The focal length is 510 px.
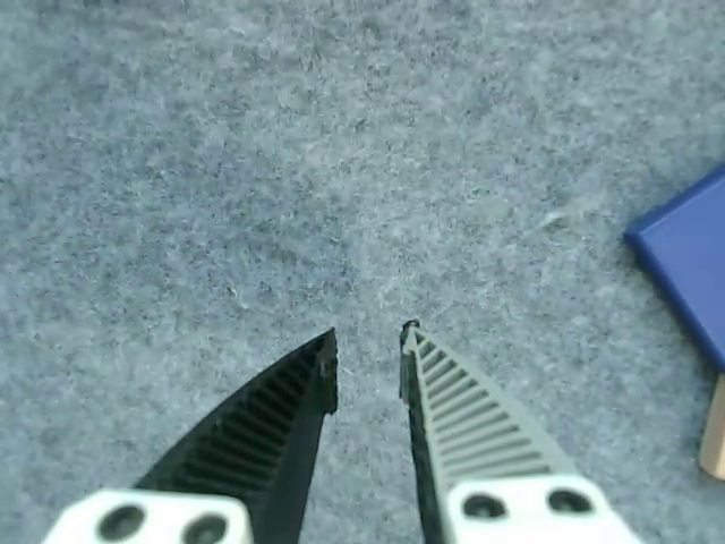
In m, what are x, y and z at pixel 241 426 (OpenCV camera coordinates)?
(-0.022, 0.028, 0.095)

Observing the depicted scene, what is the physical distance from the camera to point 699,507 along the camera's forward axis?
0.489ft

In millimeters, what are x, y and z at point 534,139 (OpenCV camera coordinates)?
(48, -37, 143)

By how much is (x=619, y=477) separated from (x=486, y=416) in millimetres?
84

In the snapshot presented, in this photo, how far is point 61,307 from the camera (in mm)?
159

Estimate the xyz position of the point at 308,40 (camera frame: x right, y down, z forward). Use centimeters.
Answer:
(-1.5, -6.6, 14.5)

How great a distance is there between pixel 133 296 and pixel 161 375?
2.6 cm

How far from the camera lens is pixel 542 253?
145 mm

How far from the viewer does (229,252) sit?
0.15 m

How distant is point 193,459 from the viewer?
0.09m

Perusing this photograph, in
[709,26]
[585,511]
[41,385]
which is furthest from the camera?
[41,385]

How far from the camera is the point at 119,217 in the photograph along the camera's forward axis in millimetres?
155

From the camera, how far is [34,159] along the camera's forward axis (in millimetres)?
156

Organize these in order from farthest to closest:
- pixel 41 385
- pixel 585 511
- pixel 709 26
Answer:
1. pixel 41 385
2. pixel 709 26
3. pixel 585 511

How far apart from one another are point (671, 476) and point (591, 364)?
0.04 m

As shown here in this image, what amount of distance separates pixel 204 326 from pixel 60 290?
1.83 inches

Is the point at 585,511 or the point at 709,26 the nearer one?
the point at 585,511

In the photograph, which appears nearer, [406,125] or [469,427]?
[469,427]

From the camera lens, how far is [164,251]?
0.509ft

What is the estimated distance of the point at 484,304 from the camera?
148mm

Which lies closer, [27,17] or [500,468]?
[500,468]

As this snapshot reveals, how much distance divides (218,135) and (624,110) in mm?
114

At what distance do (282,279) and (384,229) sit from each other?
34 millimetres
